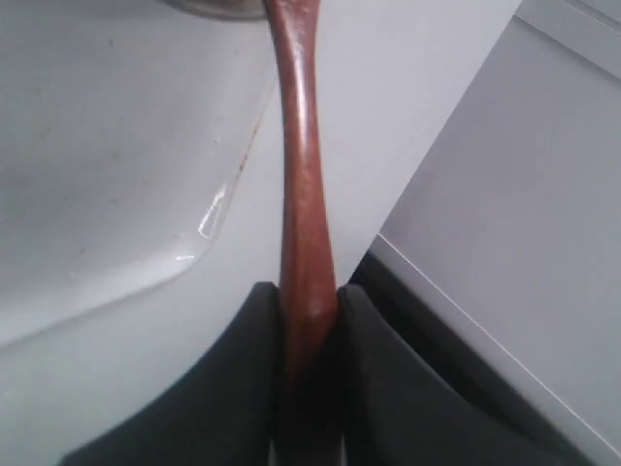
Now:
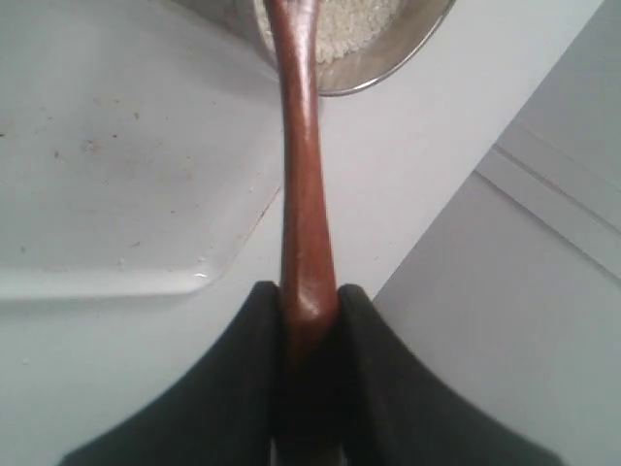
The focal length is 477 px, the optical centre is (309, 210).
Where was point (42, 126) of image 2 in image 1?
out of view
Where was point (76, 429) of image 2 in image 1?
[93, 427]
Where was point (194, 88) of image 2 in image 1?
[54, 16]
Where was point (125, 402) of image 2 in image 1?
[141, 385]
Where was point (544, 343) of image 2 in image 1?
[599, 191]
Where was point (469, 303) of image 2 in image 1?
[508, 161]
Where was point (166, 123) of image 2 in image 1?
[31, 86]
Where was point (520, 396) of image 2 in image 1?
[573, 250]
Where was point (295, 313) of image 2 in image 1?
moved
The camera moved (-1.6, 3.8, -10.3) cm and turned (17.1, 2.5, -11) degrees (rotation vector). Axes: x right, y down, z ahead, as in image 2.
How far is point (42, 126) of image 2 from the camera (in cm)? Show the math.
Same point in image 1: out of view, so can't triangulate
Depth by eye ~ 23.0 cm
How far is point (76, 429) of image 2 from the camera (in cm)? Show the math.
Same point in image 1: (93, 427)
Lens distortion: small
Corrected for the turn = (93, 427) rotated by (-17.1, -2.5, 11) degrees = (-41, 577)
Disparity in y = 577 - 429 = 148 px
Pixels from centre = 577 - 210 = 367 px
Depth = (focal length * move down - pixels from centre * move ahead) / disparity = (477 * 3.8 - 367 * (-10.3)) / 148 = (1812.6 - (-3780.1)) / 148 = 5592.7 / 148 = 37.8 cm
